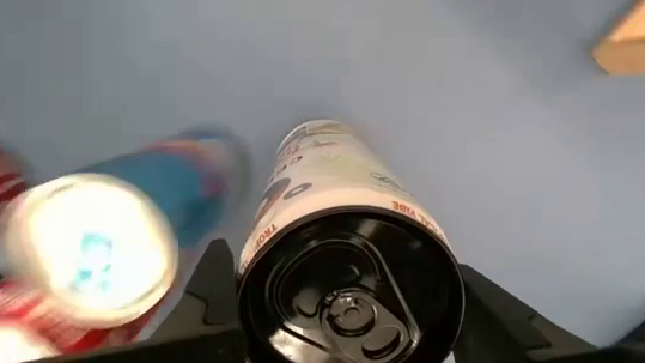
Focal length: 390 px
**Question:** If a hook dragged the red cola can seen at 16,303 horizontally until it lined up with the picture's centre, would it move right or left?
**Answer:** right

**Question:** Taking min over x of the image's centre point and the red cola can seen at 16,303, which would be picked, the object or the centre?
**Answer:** the object

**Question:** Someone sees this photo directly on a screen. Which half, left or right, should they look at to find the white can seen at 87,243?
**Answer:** left

